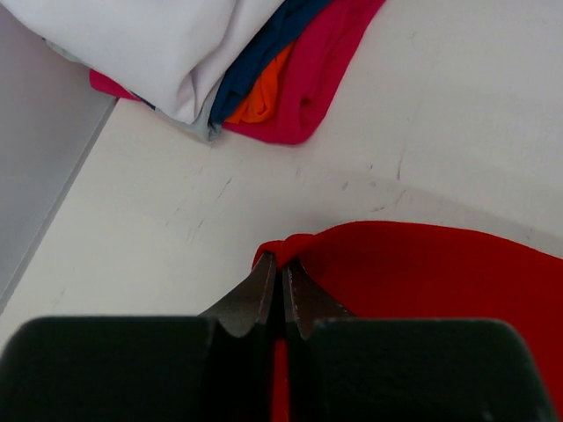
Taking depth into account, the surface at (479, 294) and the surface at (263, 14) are 0.22 metres apart.
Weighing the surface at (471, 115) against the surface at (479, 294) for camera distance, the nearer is the surface at (479, 294).
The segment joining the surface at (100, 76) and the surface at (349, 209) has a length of 0.27 metres.
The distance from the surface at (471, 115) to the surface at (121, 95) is 0.29 metres.
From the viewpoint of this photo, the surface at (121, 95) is 0.32 metres away.
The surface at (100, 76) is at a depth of 0.32 metres.
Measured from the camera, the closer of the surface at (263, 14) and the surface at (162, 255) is the surface at (263, 14).
